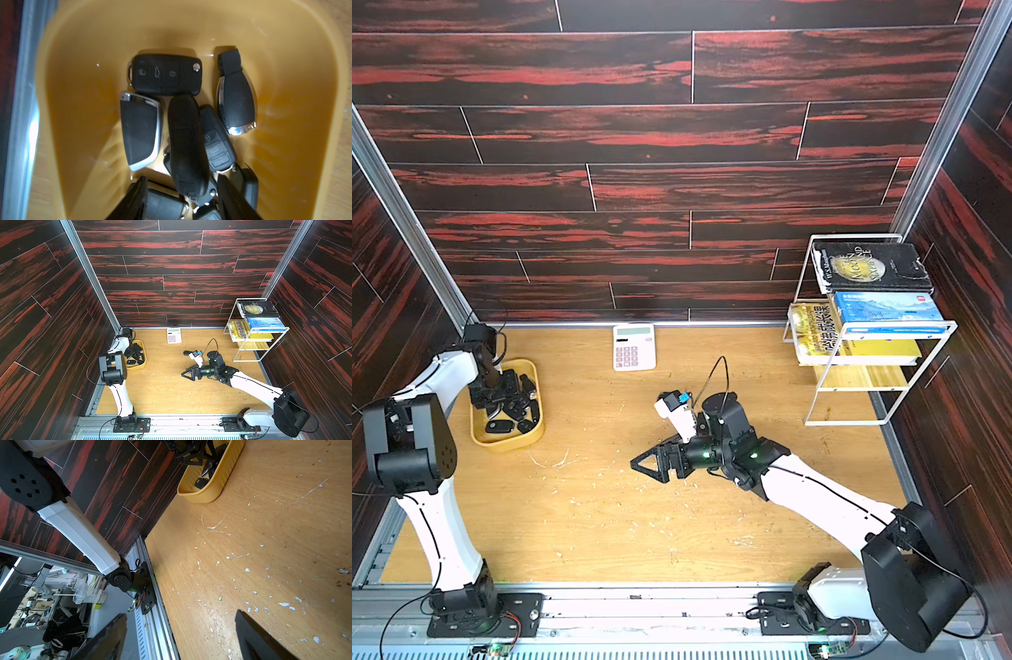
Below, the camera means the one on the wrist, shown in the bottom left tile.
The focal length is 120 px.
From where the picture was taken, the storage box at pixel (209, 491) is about 34.6 centimeters away.
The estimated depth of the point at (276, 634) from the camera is 18.5 centimeters.
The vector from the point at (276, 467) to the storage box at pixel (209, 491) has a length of 15.4 centimeters.
